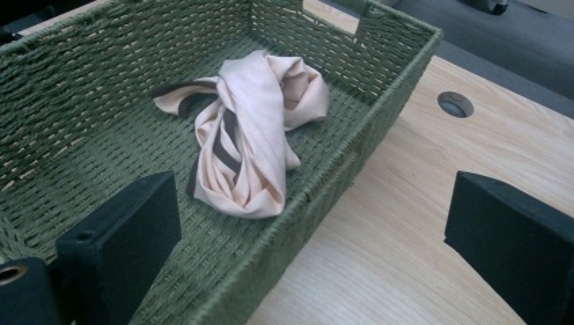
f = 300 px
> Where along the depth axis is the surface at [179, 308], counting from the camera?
Around 24.1 cm.
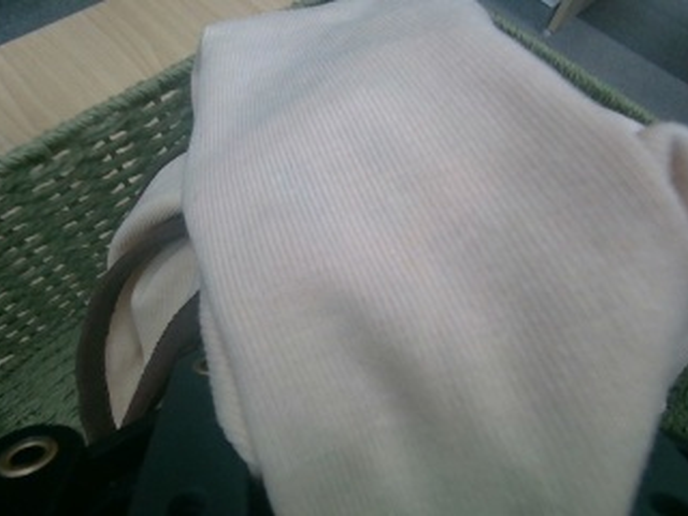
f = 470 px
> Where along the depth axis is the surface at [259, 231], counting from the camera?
Around 6.3 cm.
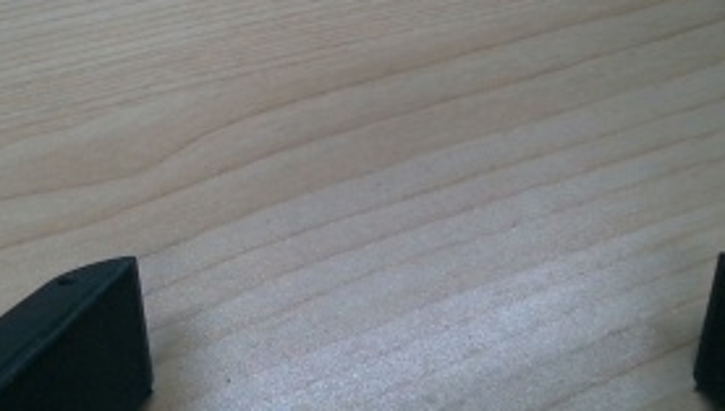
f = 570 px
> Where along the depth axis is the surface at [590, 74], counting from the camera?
Around 13.7 cm.
